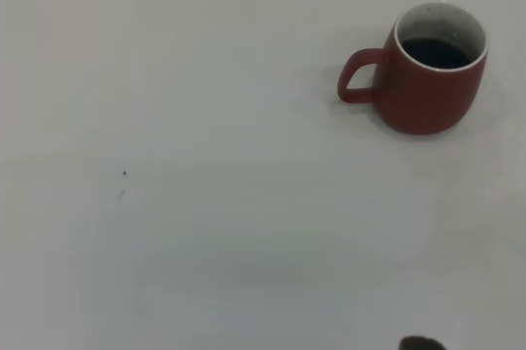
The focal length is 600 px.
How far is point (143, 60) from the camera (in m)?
0.615
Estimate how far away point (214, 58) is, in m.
0.616
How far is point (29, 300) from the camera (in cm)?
50.0
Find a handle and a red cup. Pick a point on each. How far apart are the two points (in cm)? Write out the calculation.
Handle: at (364, 58), depth: about 53.2 cm
Red cup: at (420, 98), depth: about 52.8 cm
Offset across the image: about 6.0 cm
Depth offset = 53.2 - 52.8 = 0.4 cm
Distance = sqrt(offset across the image^2 + depth offset^2) = sqrt(6.0^2 + 0.4^2) = 6.0 cm
